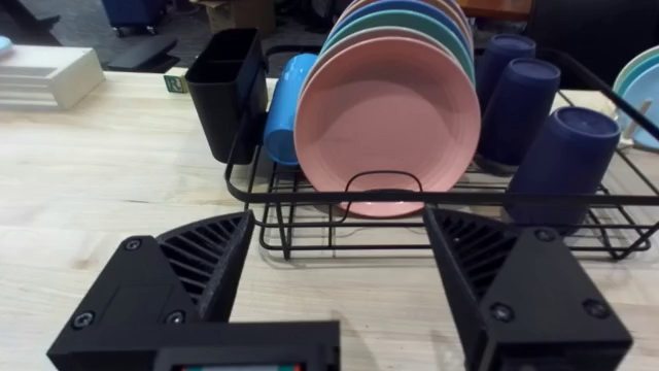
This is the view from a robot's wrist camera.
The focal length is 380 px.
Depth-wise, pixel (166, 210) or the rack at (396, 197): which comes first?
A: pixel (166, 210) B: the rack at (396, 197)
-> B
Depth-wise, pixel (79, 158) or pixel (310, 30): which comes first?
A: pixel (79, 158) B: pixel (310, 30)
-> A
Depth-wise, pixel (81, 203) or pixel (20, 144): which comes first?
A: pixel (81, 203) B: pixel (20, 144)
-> A
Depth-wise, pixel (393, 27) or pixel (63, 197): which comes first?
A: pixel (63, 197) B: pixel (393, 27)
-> B
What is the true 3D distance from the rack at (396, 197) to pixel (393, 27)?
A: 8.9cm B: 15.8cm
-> B
